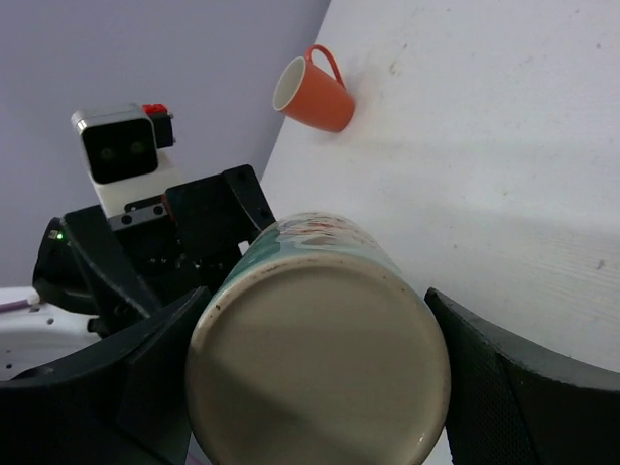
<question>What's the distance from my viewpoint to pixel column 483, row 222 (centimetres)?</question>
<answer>The depth is 35.7 cm.</answer>
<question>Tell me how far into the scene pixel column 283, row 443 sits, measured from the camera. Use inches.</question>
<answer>Estimated at 4.1 in.</answer>
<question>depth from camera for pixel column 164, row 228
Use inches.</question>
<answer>Approximately 9.8 in.</answer>
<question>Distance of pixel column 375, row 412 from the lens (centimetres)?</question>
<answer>Pixel column 375, row 412 sits about 10.5 cm away.</answer>
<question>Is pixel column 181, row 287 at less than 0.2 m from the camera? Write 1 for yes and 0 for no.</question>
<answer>0</answer>
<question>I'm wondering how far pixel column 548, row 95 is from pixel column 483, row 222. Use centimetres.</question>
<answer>I'd say 12.3 cm.</answer>
